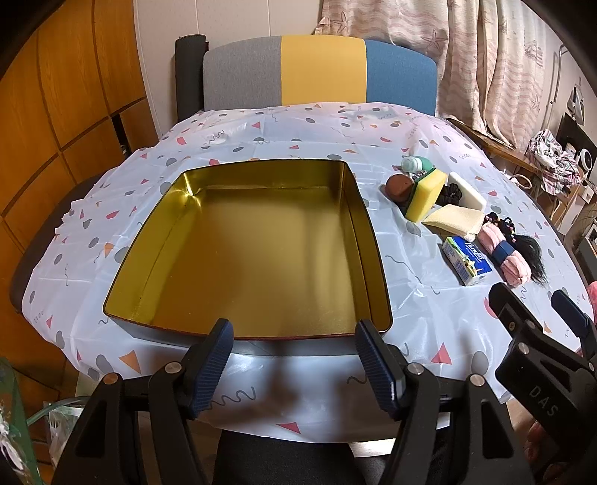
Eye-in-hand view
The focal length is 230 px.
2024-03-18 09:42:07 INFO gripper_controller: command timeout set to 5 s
(1) Tell me how far it is between the spot at (x=244, y=146) and the gold tin @ (x=368, y=239). Use centimetres. Number only.
Solution: 40.8
(2) Along the viewing direction, how far away is the spot at (x=268, y=263)? Use centimetres. Number only.
Solution: 27.3
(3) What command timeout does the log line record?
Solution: 5 s
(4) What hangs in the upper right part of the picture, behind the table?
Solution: A patterned curtain
(5) What is the depth separation between the gold tin @ (x=368, y=239) and the slick tablecloth @ (x=231, y=142), the farther of the two? Use centimetres. Number only.
Solution: 29.4
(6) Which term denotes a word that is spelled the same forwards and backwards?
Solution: A palindrome
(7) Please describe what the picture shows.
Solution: A robot's or hand-held device's black grippers are positioned before a covered table that holds an empty gold-coloured container and a cluster of small items to its right.
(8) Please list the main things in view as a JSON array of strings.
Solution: ["gold-coloured tray", "patterned table cover", "black grippers", "chair with grey, yellow and blue backrest", "curtain", "wooden panels", "yellow block-shaped item", "blue and white box", "pink rolled item with a dark blue band"]
